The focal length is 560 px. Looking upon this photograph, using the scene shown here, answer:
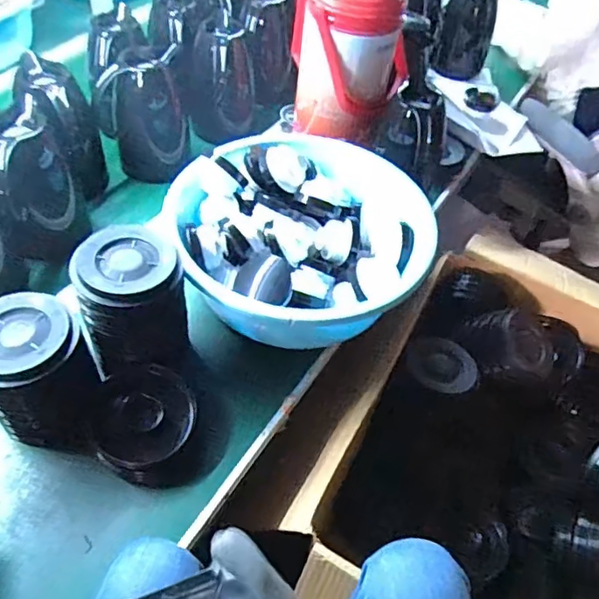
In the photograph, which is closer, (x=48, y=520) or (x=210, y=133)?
(x=48, y=520)

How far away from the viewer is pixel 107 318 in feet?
2.232

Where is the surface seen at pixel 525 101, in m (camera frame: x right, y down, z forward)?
(0.534, -0.466, 1.328)

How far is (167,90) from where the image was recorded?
94.0cm

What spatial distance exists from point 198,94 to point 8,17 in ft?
2.000

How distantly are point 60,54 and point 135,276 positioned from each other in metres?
0.878

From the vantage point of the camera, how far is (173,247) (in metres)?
0.660

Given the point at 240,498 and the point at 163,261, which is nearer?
the point at 163,261

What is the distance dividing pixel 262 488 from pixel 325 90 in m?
0.655

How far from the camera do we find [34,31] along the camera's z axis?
1.337 metres

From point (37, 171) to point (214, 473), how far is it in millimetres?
501

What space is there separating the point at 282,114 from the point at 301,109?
160mm

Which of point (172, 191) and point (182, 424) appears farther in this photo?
point (172, 191)

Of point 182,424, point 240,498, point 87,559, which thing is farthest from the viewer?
point 240,498

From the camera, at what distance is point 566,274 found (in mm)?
1041

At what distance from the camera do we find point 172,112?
3.189ft

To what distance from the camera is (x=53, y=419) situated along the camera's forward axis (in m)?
0.670

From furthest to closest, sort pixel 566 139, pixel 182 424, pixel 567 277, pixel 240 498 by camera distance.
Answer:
pixel 566 139
pixel 567 277
pixel 240 498
pixel 182 424

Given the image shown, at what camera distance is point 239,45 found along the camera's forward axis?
1.013 m

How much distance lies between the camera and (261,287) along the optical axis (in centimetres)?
76.2

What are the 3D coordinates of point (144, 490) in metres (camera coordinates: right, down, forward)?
(-0.178, 0.220, 0.642)

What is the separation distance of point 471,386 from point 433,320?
16.7 cm

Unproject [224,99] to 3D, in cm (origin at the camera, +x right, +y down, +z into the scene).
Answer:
(-13.9, -36.9, 103.5)
